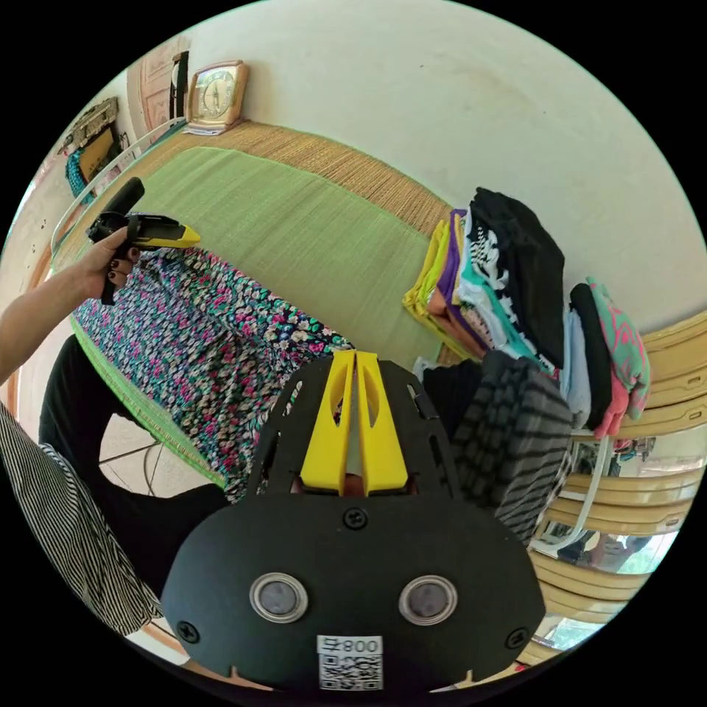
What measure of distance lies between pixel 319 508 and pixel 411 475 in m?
0.031

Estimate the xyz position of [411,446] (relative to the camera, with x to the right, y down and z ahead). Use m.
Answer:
(0.020, 0.031, 0.069)

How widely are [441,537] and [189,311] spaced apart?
376 mm

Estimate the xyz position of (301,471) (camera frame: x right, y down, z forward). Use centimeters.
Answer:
(-1.8, 3.6, 6.0)

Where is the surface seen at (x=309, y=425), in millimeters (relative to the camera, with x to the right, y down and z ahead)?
(-18, 25, 75)

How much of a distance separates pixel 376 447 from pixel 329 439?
0.67 inches

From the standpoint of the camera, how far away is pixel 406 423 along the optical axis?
0.077 m

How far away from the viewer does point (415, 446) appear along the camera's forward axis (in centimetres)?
6.9

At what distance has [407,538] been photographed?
0.039m

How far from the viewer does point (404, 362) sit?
324 millimetres

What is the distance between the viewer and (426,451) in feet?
0.220

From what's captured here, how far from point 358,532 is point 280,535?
0.020m

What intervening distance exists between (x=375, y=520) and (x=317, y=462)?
27 millimetres

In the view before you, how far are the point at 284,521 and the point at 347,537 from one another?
0.054 feet

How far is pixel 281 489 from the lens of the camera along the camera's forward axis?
2.14 inches

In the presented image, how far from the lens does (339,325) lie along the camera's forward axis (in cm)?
30.8

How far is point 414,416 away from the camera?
0.079 meters

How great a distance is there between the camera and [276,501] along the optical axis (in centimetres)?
4.6
